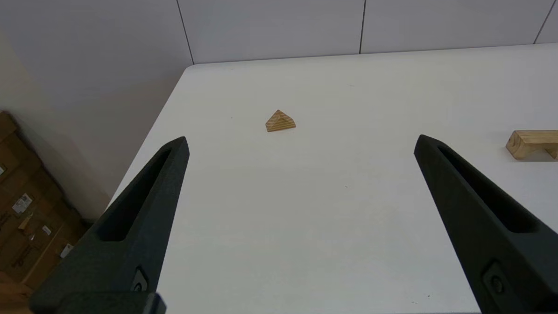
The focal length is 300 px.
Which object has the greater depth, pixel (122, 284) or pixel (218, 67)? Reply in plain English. Pixel (218, 67) is more distant.
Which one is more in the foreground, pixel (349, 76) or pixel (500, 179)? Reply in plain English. Pixel (500, 179) is nearer the lens.
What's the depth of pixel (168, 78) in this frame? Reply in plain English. Close to 759 mm.
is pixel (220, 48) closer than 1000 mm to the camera yes
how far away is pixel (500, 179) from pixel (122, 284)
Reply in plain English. The distance is about 458 mm.
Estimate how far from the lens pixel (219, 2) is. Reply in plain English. Somewhere near 638 mm.
